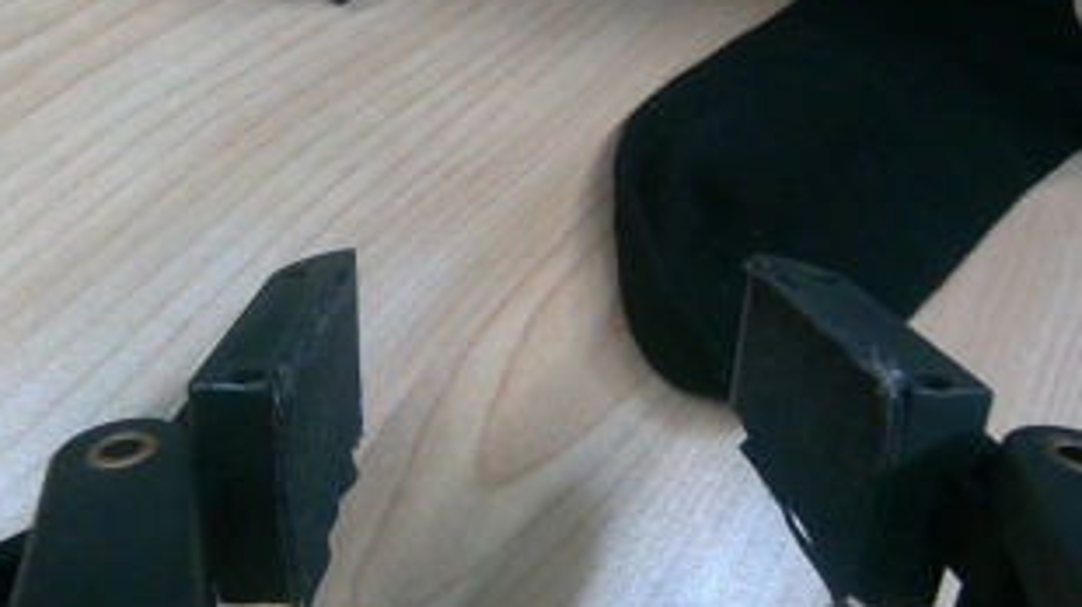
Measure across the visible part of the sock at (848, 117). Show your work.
Physical size ≈ 7.9 cm
Opposite edges: (767, 22), (964, 253)
Size in pixels = √((964 - 767)² + (253 - 22)²) = 304 px
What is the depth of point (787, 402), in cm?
8.6
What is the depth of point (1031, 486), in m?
0.06
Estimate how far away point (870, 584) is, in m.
0.07
